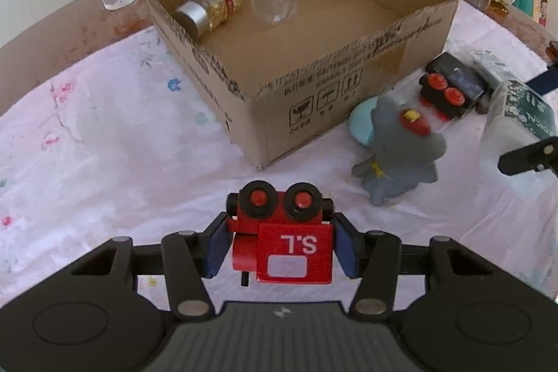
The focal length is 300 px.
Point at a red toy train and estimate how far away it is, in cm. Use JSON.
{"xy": [282, 230], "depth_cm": 12.8}
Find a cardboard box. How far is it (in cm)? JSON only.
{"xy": [367, 22], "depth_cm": 31.1}
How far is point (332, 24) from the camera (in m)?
0.309
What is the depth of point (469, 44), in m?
0.324
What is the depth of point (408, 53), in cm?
24.2
